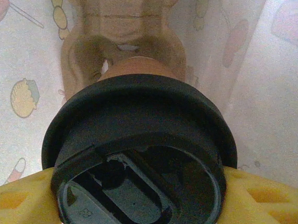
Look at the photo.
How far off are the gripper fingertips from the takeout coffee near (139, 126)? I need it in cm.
about 3.9 cm
